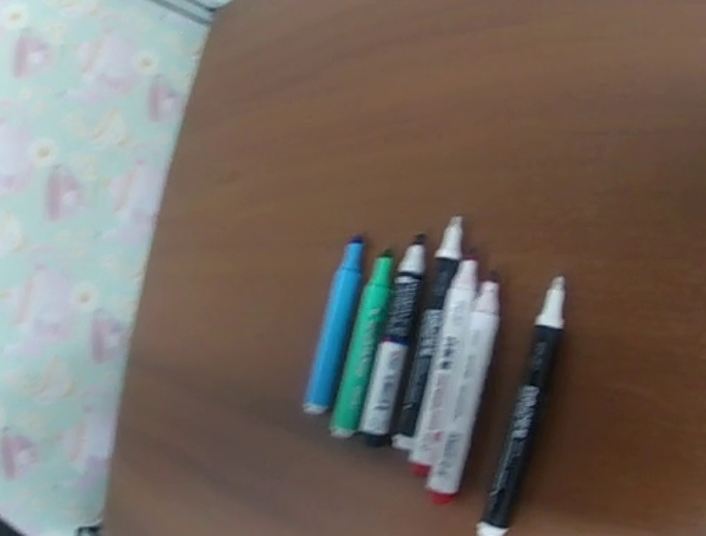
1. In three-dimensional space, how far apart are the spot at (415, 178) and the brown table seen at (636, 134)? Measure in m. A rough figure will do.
The distance is about 0.15 m.
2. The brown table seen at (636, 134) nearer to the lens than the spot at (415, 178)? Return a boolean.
true
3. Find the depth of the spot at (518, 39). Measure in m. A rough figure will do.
About 0.35 m from the camera.
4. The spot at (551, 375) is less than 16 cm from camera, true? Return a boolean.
false
